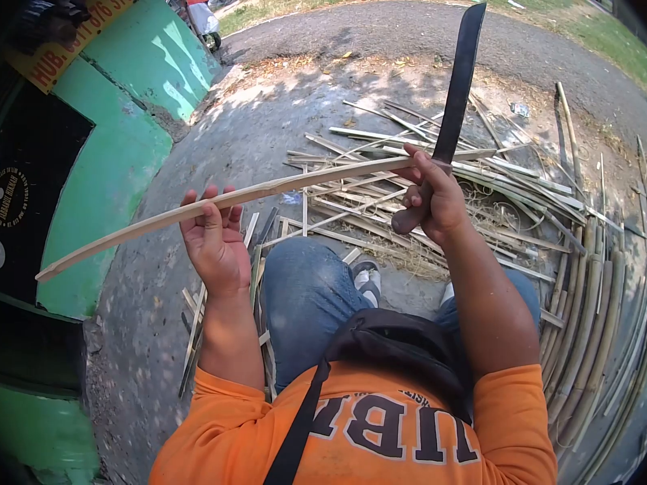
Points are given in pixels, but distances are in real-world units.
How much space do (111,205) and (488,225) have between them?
76.99 inches

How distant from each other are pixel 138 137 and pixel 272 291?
1.590 meters

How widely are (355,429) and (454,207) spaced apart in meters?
0.297

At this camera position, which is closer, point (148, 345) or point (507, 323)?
point (507, 323)

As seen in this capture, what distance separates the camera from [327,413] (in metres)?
0.243

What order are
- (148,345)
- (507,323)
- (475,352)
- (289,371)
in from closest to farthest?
(507,323) < (475,352) < (289,371) < (148,345)

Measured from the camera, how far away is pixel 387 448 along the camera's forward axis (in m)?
0.194

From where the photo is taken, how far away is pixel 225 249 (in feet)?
0.884

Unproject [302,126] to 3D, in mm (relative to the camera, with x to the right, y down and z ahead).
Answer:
(-105, -584, 1158)

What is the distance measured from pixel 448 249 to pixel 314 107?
3.828 feet

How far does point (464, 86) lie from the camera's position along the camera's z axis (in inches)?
9.94

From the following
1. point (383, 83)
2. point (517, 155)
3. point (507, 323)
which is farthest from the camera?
point (383, 83)

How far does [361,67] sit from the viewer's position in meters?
1.198

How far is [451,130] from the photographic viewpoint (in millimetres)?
284

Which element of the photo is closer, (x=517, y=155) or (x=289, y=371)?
(x=289, y=371)

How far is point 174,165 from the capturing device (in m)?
1.360

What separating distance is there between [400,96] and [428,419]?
4.266ft

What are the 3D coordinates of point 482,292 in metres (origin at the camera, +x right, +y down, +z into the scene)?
(0.208, 0.064, 0.272)

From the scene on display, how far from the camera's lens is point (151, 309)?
0.999 meters

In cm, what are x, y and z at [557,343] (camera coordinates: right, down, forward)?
(82.4, 35.2, 52.2)

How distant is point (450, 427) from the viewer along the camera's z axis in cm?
20.4

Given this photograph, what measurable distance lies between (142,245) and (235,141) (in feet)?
2.653

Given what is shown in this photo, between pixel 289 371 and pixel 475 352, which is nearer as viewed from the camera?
pixel 475 352
